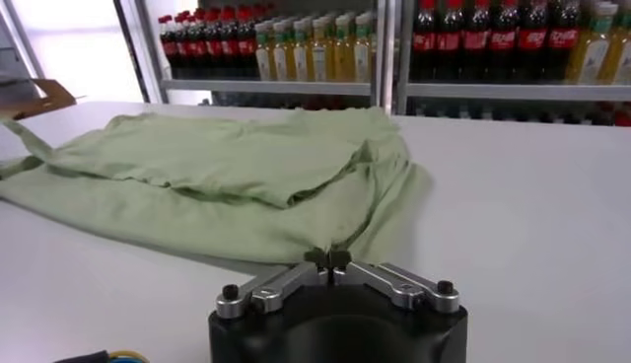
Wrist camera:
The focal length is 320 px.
Between the point at (41, 57) and the point at (211, 258), which is further from where the shot was taken? -> The point at (41, 57).
What's the z-distance of the point at (369, 200) from the camera (meters)? -> 0.331m.
Measure the straight-line distance from the point at (211, 258) to the point at (562, 150). Measure in meters. -> 0.435m.
The point at (45, 301) is how far from the camera (meters)? -> 0.253m.
Is it the point at (514, 210) or the point at (562, 150) that's closer to the camera? -> The point at (514, 210).
What's the distance to the point at (121, 187) from the camera position (meters)? -> 0.387m.
